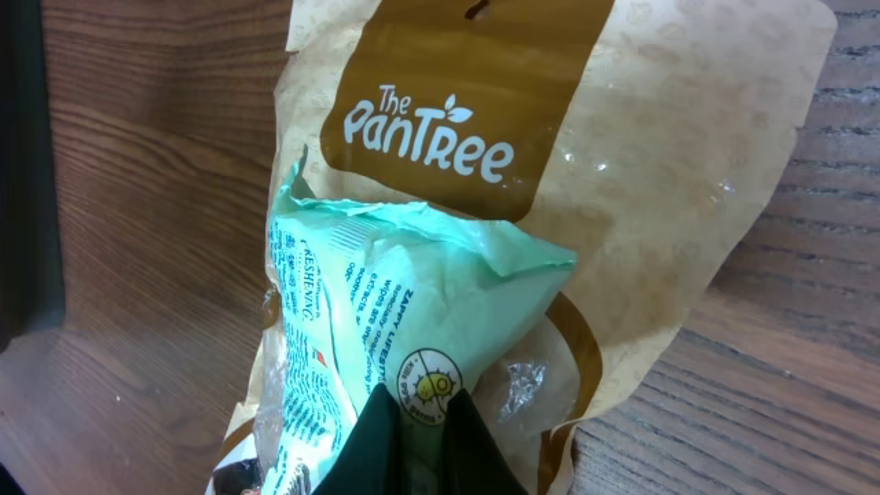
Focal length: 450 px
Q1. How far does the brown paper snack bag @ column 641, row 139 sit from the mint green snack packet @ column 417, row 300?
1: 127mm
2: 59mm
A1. 2

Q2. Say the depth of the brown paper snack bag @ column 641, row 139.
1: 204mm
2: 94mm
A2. 2

